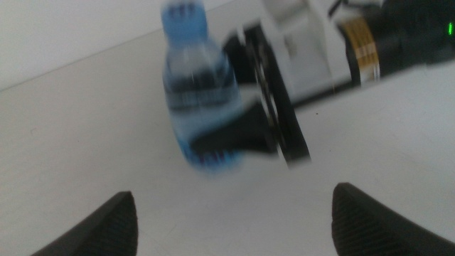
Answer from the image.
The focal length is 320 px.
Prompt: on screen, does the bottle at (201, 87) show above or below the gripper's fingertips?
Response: Above.

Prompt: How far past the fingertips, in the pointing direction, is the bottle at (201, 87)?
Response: 0.153 meters.

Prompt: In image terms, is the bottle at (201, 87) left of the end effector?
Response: Yes.

